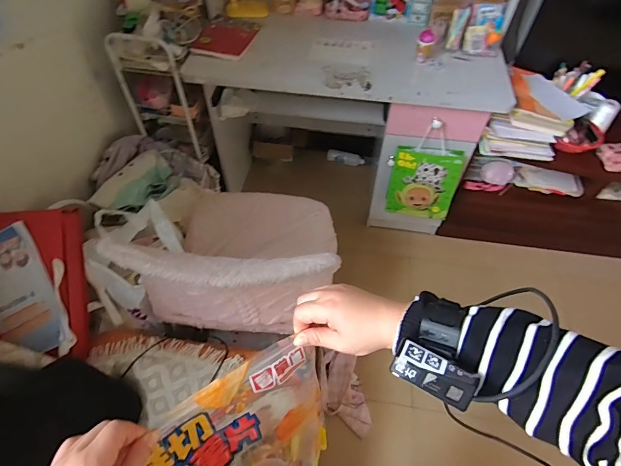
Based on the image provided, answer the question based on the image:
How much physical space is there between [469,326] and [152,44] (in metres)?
1.182

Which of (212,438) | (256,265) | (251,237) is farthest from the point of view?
(251,237)

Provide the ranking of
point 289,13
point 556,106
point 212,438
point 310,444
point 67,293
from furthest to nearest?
point 289,13
point 556,106
point 67,293
point 310,444
point 212,438

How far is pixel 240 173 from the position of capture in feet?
5.806

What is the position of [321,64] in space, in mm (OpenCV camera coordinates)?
(34, -524, 1185)

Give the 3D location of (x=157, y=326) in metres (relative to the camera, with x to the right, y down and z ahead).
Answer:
(-0.418, 0.255, 1.057)

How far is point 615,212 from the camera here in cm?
147.3

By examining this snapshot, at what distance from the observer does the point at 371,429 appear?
48.50 inches

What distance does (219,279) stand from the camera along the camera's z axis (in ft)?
2.215

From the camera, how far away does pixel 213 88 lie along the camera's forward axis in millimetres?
1222

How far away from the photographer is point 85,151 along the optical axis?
1267mm

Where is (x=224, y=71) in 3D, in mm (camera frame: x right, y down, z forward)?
(-267, -504, 1181)

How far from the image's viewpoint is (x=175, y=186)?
4.433 feet

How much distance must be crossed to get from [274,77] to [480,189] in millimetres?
874

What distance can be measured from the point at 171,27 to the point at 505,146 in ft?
3.644

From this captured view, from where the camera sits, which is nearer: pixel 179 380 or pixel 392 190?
pixel 179 380

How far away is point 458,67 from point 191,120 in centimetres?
89.1

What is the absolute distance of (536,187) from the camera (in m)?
1.477

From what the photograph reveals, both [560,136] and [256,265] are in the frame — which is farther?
[560,136]

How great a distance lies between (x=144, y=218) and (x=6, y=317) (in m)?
0.383

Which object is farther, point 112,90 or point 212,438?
point 112,90

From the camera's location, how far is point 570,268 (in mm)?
1644

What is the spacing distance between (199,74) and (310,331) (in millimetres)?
1023
